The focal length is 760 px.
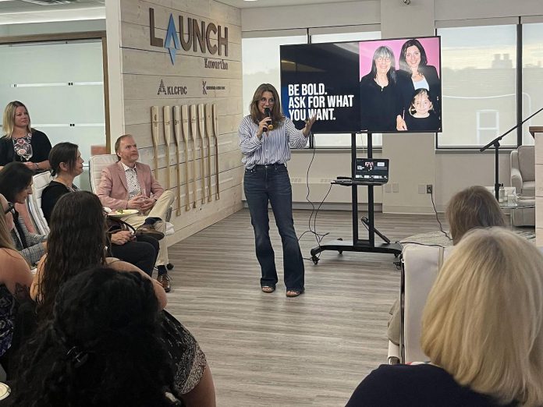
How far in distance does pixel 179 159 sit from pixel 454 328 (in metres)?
6.70

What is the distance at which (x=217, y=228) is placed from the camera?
8.95 metres

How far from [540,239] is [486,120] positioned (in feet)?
14.9

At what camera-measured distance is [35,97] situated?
25.8ft

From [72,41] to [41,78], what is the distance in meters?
0.52

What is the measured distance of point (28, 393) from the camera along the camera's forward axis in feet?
5.08

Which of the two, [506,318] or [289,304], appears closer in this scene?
[506,318]

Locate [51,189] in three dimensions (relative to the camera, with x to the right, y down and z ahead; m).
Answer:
(-1.52, -0.09, 5.24)

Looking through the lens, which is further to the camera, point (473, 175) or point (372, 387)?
point (473, 175)

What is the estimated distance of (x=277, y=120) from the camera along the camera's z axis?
5.89 metres

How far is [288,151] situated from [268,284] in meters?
1.07

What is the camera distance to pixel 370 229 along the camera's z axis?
274 inches

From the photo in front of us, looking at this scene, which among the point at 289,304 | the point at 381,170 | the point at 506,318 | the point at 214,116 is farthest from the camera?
the point at 214,116

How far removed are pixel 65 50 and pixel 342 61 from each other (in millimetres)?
2826

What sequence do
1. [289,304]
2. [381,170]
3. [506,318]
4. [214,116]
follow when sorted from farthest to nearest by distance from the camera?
[214,116], [381,170], [289,304], [506,318]

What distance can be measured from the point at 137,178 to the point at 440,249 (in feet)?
12.9

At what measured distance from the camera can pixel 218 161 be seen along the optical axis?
9172 mm

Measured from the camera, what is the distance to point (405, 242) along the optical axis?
7.61 m

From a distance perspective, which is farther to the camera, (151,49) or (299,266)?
(151,49)

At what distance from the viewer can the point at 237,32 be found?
33.0 feet

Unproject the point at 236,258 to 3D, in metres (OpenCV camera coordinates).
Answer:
(-0.34, 0.53, 7.31)

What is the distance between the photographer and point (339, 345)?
15.4 feet

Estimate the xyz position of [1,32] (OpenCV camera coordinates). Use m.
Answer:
(-2.88, -1.83, 8.09)
